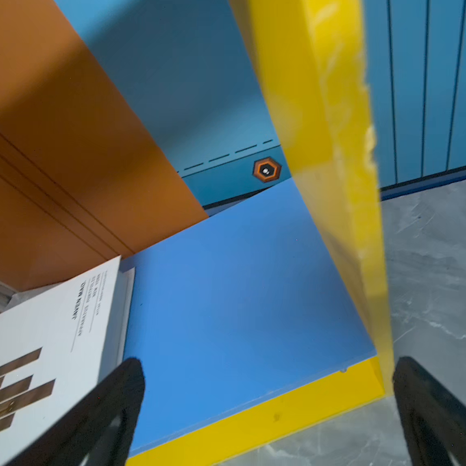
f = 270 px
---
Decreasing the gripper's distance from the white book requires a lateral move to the left.
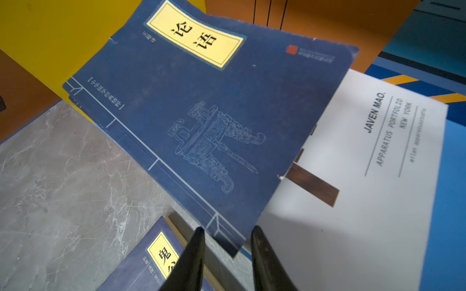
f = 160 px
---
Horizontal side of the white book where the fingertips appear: left
